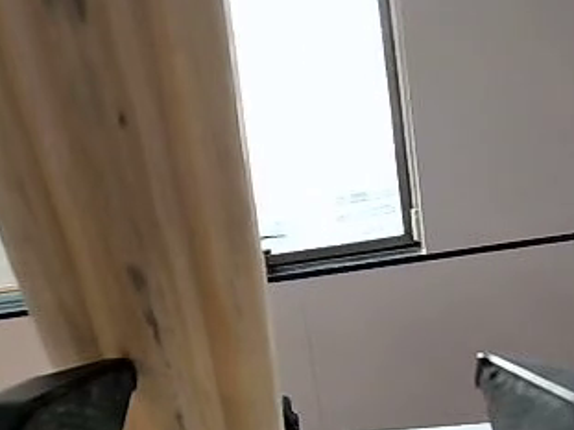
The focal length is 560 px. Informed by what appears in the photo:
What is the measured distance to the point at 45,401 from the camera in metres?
0.073

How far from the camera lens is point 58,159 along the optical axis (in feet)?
0.327

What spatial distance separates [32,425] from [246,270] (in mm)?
45

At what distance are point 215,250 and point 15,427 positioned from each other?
4.3cm

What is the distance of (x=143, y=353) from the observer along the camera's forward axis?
103 millimetres

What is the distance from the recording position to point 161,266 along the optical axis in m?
0.100

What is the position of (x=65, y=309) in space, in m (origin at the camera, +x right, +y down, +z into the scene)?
(-0.040, 0.017, 0.104)

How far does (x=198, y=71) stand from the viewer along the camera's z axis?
0.319ft

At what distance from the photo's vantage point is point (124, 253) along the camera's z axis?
100 mm

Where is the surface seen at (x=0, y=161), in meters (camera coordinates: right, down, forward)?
(-0.048, -0.008, 0.102)

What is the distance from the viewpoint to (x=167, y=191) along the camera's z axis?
0.098 metres

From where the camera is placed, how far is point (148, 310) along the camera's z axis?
0.334ft

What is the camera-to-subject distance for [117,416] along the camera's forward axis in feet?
0.292

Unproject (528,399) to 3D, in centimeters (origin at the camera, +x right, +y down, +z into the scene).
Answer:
(3.5, 2.6, 7.6)
